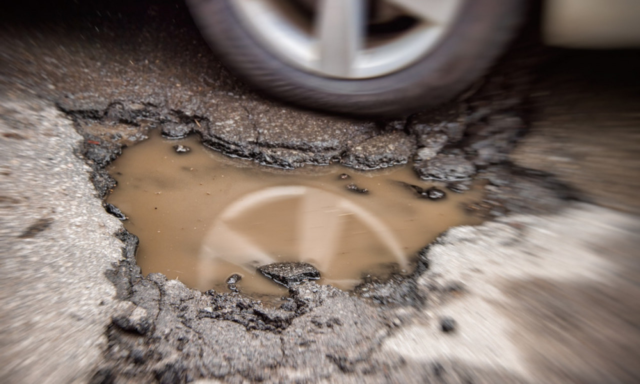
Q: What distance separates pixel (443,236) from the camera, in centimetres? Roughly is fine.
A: 86 centimetres.
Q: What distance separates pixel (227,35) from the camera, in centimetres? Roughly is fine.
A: 102 centimetres.
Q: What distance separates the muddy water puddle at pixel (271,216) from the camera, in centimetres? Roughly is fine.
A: 90 centimetres.
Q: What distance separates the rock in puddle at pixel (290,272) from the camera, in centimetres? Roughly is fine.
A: 80 centimetres.
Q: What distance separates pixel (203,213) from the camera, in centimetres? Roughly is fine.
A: 90 centimetres.
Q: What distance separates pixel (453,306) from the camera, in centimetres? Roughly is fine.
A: 72 centimetres.
